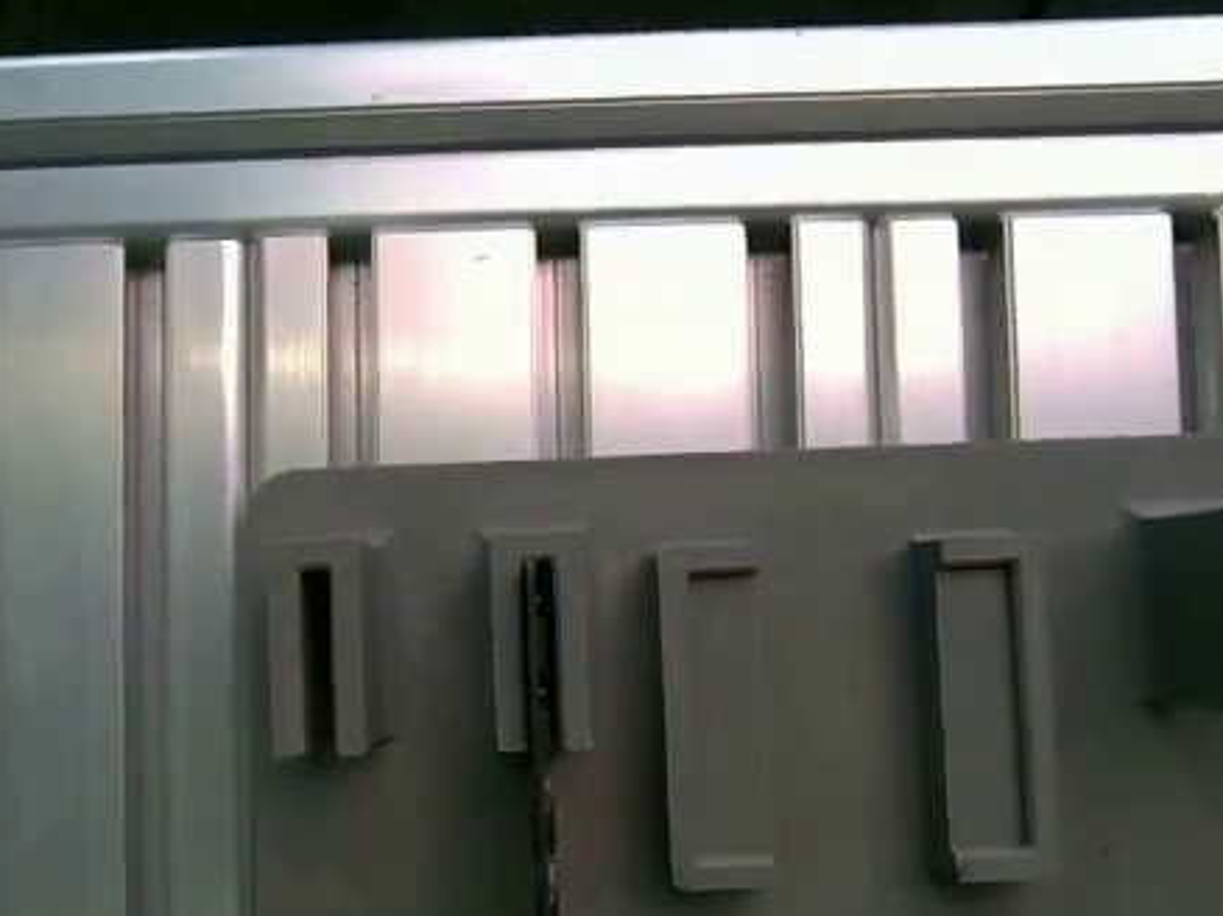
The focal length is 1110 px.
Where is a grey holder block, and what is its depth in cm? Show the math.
Position in the image: (978, 579)
Edges: (979, 533), (995, 882)
Size in the image = √((995 − 979)² + (882 − 533)²) = 349 px
Physical size ≈ 5.9 cm
Depth = focal length × physical size / size in the image = 1110 × 5.9 / 349 = 18.8 cm
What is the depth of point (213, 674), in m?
0.207
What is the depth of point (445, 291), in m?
0.208
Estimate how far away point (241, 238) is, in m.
0.210
